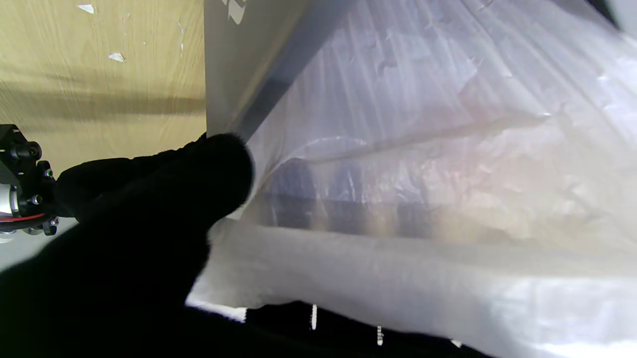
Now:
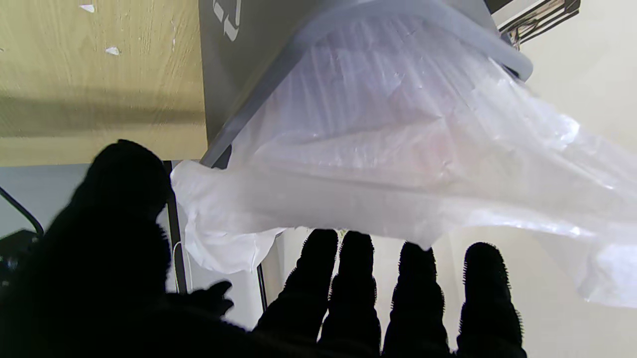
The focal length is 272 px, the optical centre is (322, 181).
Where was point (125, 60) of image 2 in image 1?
[130, 67]
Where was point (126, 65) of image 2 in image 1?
[131, 72]
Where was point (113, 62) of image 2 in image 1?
[118, 68]
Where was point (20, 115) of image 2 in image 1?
[23, 126]
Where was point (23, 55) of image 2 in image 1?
[20, 62]
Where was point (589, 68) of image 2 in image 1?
out of view
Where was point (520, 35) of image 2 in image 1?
hidden
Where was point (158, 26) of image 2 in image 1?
[164, 29]
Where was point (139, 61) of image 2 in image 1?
[145, 69]
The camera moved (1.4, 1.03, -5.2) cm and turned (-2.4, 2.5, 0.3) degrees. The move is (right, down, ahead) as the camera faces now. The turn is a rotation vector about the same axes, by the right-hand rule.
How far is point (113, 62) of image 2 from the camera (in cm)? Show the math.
Match in image 1: (118, 68)
Lens distortion: small
Without the rotation = (118, 68) rotated by (2.4, -2.5, -0.3) degrees = (94, 51)
Shift in x = 94 - 113 = -19 px
Pixels from centre = 94 - 322 = -228 px
Depth = (focal length · move right - pixels from centre · move ahead) / shift = (272 · 1.4 - (-228) · (-5.2)) / (-19) = (380.8 - 1185.6) / (-19) = -804.8 / (-19) = 42.4 cm
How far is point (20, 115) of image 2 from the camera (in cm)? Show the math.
Match in image 1: (23, 126)
Lens distortion: too large to triangulate
Depth ≈ 49.2 cm
